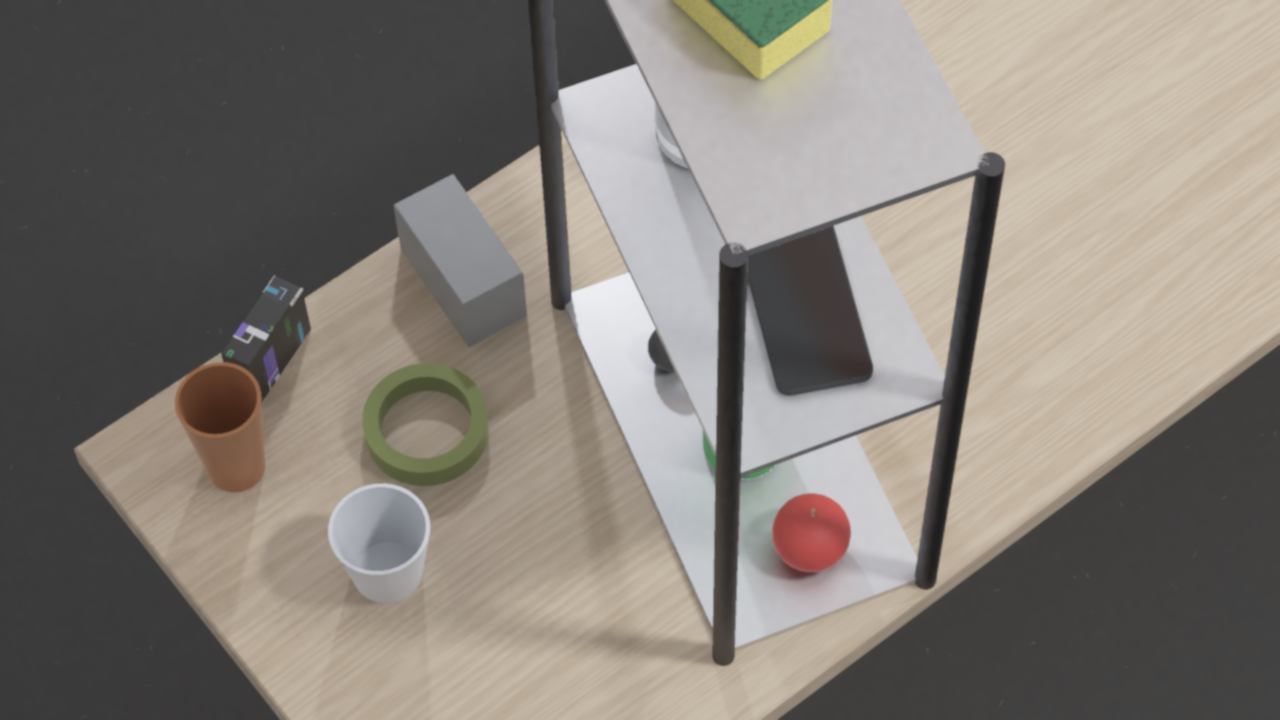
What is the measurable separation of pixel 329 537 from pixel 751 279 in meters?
0.41

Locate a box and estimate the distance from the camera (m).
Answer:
[270,333], 2.436 m

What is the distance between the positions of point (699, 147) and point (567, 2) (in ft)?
5.23

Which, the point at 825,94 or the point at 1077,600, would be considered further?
the point at 1077,600

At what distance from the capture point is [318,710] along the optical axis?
2.34m

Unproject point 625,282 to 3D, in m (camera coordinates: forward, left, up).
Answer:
(2.526, 0.012, 0.065)

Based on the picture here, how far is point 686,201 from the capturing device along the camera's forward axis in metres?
2.21

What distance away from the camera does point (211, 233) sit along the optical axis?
10.817ft

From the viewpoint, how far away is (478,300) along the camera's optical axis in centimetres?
245.3

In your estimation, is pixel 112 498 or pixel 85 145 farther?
pixel 85 145

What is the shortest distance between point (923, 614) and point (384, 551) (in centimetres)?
82.2

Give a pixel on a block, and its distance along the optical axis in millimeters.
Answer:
(461, 260), 2465 millimeters

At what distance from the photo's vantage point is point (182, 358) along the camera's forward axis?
10.559ft

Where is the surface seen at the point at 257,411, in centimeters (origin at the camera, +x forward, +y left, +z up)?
(234.9, 30.0, -4.0)

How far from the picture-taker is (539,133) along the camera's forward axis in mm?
2301

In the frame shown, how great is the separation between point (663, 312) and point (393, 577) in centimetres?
33.4

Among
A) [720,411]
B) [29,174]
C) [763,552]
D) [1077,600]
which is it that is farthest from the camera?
[29,174]

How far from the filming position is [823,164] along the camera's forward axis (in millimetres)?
1876

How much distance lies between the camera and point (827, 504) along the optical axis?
2359mm
